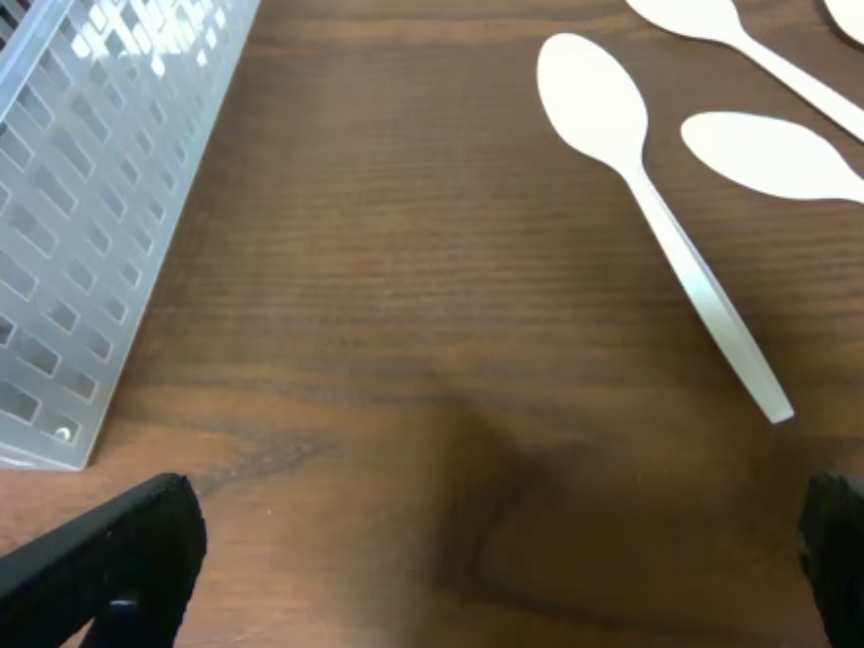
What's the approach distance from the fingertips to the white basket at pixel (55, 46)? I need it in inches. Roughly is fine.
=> I'd say 5 inches.
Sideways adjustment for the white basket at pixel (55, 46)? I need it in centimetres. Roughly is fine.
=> 12 centimetres left, roughly.
